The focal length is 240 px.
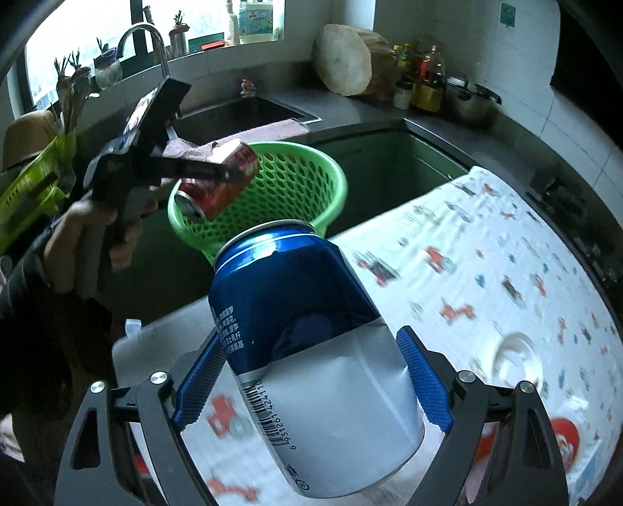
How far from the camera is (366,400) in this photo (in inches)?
2.97

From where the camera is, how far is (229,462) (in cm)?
14.0

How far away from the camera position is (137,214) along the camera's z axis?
18.1 cm

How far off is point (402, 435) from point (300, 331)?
0.059 m

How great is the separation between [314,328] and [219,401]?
15.2 centimetres

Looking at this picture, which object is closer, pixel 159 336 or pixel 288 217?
pixel 159 336

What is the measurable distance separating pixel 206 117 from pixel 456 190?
30.78 inches

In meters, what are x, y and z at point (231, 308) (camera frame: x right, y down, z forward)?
(-0.030, 0.017, 0.088)

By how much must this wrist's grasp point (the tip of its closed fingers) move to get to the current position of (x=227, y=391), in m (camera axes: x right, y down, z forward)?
(-0.074, 0.073, 0.049)

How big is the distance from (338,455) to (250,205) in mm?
487

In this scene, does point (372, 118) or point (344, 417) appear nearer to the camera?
point (344, 417)

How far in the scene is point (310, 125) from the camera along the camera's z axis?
52.3cm

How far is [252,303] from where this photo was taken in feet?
0.280

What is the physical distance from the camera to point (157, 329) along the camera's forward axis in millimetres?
207

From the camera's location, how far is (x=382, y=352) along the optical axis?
3.41 inches

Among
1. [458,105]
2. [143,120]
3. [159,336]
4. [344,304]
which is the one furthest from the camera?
[458,105]

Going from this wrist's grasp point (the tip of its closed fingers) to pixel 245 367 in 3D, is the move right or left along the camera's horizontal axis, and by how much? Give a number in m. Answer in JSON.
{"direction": "left", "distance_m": 0.026}

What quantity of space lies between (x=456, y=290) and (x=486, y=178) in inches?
14.01

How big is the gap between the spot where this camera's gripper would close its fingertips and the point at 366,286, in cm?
13.0

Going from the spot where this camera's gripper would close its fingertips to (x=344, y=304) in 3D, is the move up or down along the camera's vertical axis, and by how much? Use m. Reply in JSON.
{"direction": "up", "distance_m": 0.021}

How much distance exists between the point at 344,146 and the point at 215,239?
415 millimetres

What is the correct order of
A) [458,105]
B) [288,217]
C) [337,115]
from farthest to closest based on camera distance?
[458,105] → [337,115] → [288,217]

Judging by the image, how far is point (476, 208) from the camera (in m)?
0.339

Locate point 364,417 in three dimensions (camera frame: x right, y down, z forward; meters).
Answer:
(0.019, 0.055, 0.072)

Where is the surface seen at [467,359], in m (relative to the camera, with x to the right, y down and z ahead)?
(0.161, 0.097, 0.194)

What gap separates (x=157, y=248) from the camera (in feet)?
1.484
